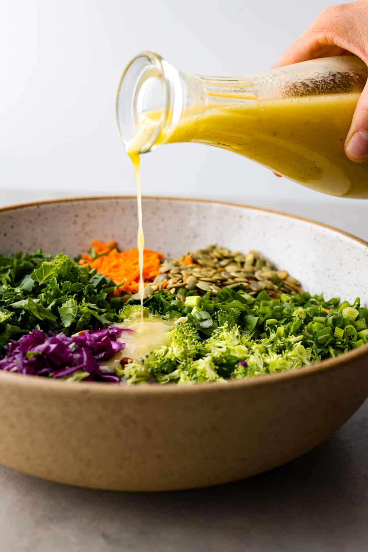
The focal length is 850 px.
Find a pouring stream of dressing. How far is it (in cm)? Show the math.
Location: (136, 162)
Edge pixels: (139, 129), (142, 324)
Size in the image = √((142 - 139)² + (324 - 129)²) = 195 px
Physical size ≈ 12.5 cm
Depth = focal length × physical size / size in the image = 850 × 12.5 / 195 = 54.5 cm
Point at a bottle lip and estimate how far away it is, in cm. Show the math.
Location: (143, 96)
Edge pixels: (138, 152), (148, 51)
Size in the image = √((148 - 138)² + (152 - 51)²) = 101 px
Physical size ≈ 6.4 cm
Depth = focal length × physical size / size in the image = 850 × 6.4 / 101 = 53.9 cm
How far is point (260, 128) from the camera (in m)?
0.532
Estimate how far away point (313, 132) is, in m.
0.538
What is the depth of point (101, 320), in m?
0.562
